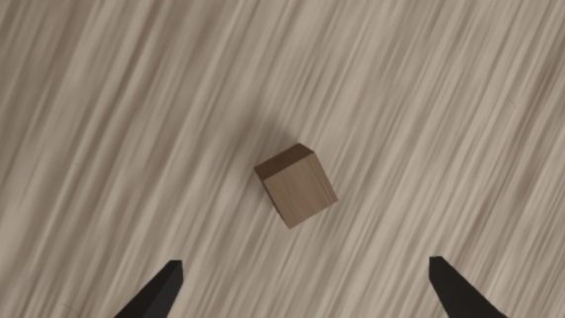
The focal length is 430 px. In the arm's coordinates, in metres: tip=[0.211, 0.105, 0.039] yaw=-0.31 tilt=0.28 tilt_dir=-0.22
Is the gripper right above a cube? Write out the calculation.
Cube: at (296, 184)
Going straight down, the gripper lands at: (264, 204)
Error right in the image ~ 0.011 m
Error up in the image ~ 0.019 m
Image right, in the arm's axes = (cos(yaw), sin(yaw)) = (cos(-0.31), sin(-0.31)) = (0.952, -0.305)
Image up, in the arm's axes = (-sin(yaw), cos(yaw)) = (0.305, 0.952)
Move = error right * image right + error up * image up = 0.011 * (0.952, -0.305) + 0.019 * (0.305, 0.952) = (0.016, 0.015) m
New position = tip + move = (0.211, 0.105) + (0.016, 0.015) = (0.227, 0.120) m
Length of the move = sqrt(0.016**2 + 0.015**2) = 0.022 m
Lined up (within 0.02 m)? 0.022 >= 0.02, so no
